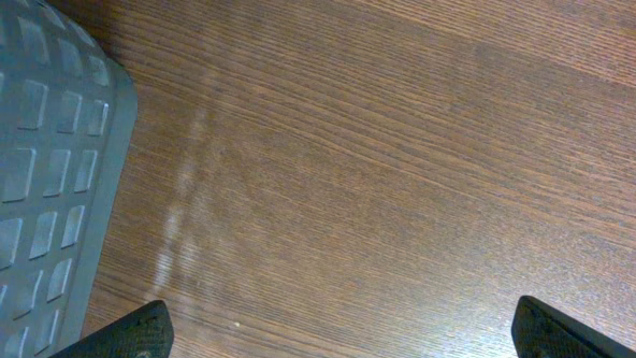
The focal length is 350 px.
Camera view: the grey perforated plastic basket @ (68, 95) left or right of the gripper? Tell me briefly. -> Hmm, left.
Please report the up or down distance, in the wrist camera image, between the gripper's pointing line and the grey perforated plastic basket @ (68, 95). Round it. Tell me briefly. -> Offset is 0.04 m up.
